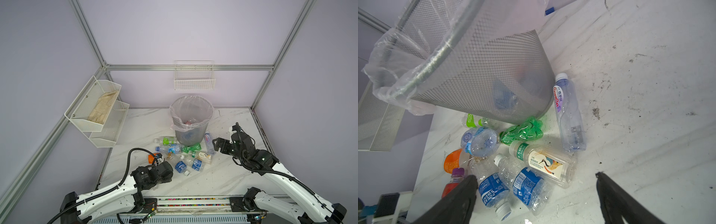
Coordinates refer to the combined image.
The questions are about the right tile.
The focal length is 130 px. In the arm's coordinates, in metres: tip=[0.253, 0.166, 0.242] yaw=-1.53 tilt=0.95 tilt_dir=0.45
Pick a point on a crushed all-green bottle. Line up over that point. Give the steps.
Crushed all-green bottle: pixel (522, 131)
Going straight down, the gripper lands at: (583, 167)
Offset right in the picture ≈ -0.116 m
Offset up in the picture ≈ 0.074 m
Picture right, in the arm's axes = (cos(yaw), sin(yaw)) = (cos(-1.53), sin(-1.53)) = (0.041, -0.999)
Picture up, in the arm's axes = (-sin(yaw), cos(yaw)) = (0.999, 0.041)
Move = offset right * picture right + offset up * picture up = -0.116 * (0.041, -0.999) + 0.074 * (0.999, 0.041) = (0.069, 0.119) m
New position = tip + move = (0.253, 0.166) + (0.069, 0.119) = (0.322, 0.285) m
Length of the move = sqrt(0.069^2 + 0.119^2) = 0.138 m
Lined up before the move (within 0.02 m)? 0.138 >= 0.02, so no
